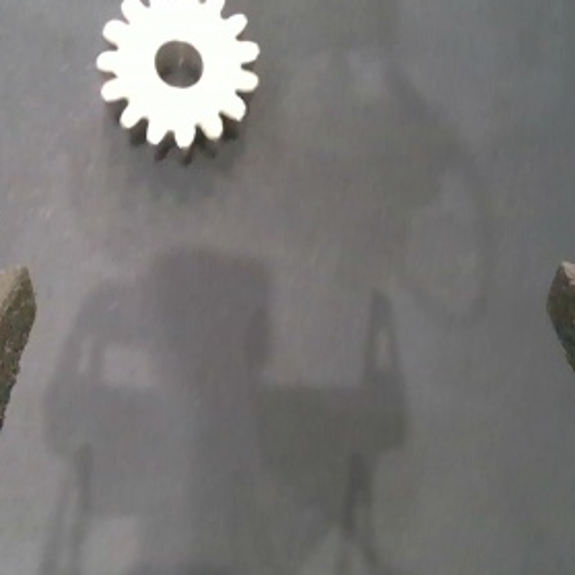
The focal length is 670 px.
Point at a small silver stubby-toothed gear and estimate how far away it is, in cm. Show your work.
Location: (182, 23)
Endpoints: (105, 27), (238, 93)
Apparent span = sqrt((238 - 105)^2 + (93 - 27)^2) = 148 px
Actual span: about 4.5 cm
Depth = focal length * actual span / apparent span = 670 * 4.5 / 148 = 20.4 cm
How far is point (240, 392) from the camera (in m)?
0.25
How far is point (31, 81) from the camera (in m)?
0.23
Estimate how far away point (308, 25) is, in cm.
23.8
